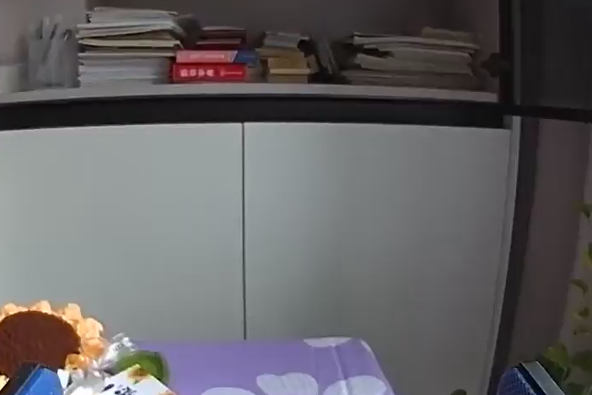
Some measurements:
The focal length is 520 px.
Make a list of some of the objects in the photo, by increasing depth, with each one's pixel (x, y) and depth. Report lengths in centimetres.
- red book: [180, 72], 87.8 cm
- stacked paper pile: [121, 45], 89.0 cm
- stacked paper pile: [435, 58], 102.0 cm

